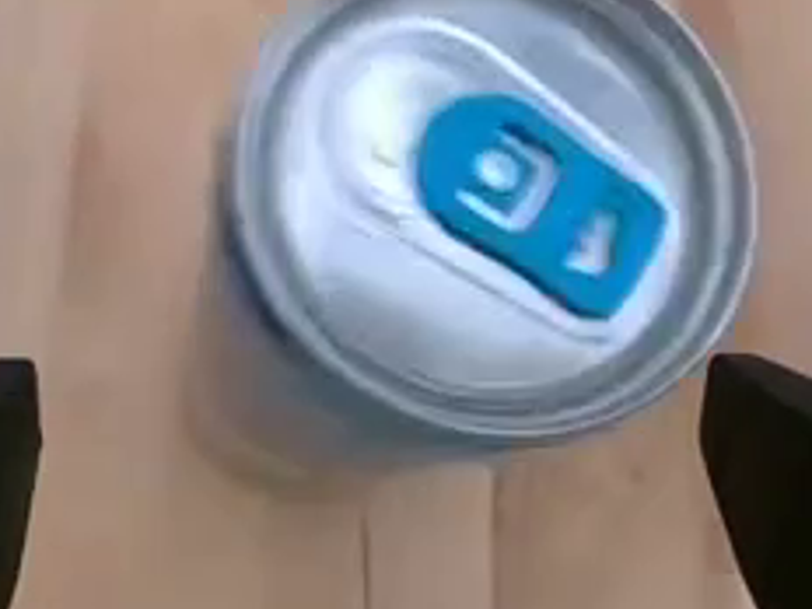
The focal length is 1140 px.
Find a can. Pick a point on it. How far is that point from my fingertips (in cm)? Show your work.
Where the fingertips would meet: at (387, 393), depth ≈ 10.9 cm
Can: at (484, 176), depth ≈ 10.1 cm
Ahead = object depth - fingertip depth = 10.1 - 10.9 = -0.8 cm
Right of the fingertips ≈ 0.8 cm
Down from the fingertips ≈ -2.1 cm
Straight-line distance = √(ahead² + right² + down²) = √((-0.8)² + 0.8² + (-2.1)²) = 2.4 cm
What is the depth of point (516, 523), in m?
0.23
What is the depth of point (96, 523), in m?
0.22
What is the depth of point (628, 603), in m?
0.23
